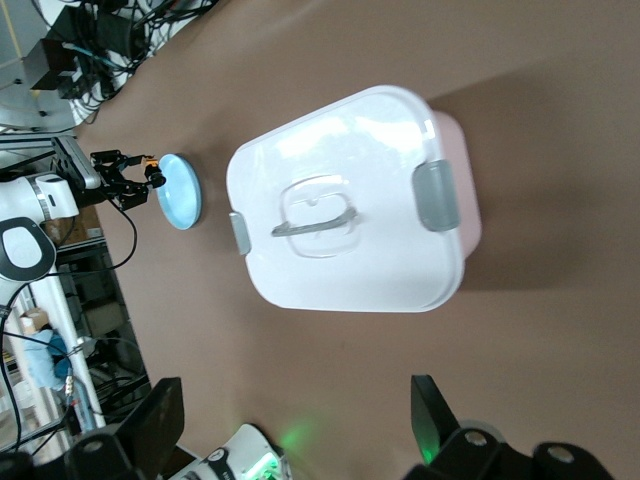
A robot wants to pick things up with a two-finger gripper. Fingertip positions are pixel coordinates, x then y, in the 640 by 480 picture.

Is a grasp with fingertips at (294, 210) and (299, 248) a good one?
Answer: Yes

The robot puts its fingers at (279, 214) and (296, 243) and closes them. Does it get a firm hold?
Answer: Yes

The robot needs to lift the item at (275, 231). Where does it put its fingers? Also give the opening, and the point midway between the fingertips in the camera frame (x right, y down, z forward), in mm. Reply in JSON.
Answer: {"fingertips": [[295, 218], [298, 240]], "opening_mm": 29, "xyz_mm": [-32, -15, 487]}

